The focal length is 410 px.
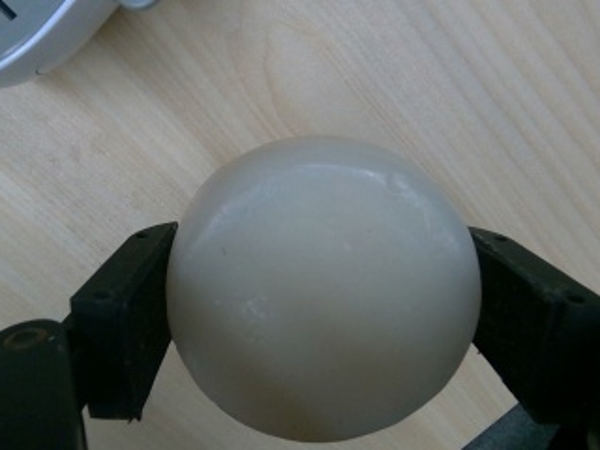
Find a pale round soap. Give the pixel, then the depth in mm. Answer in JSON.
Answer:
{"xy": [321, 285], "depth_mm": 76}

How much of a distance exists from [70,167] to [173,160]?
0.133ft

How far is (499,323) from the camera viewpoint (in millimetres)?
83

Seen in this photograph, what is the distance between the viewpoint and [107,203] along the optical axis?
0.162 m

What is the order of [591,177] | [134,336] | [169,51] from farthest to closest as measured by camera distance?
[591,177] > [169,51] > [134,336]

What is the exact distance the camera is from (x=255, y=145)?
16.6cm

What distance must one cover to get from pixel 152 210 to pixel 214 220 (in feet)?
0.333

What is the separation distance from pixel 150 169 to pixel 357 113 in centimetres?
8.7

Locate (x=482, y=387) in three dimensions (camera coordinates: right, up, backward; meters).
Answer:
(0.093, -0.083, -0.212)

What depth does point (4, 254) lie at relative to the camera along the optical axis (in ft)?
0.522

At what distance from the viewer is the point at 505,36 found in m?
0.171

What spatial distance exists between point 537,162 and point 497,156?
1.9 cm

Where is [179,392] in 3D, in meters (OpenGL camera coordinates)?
(-0.056, -0.077, -0.185)

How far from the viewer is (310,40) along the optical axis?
159 millimetres

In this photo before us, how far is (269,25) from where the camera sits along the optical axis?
0.511 ft

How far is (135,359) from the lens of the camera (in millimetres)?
69

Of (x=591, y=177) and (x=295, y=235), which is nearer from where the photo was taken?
(x=295, y=235)

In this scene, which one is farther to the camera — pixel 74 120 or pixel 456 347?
pixel 74 120
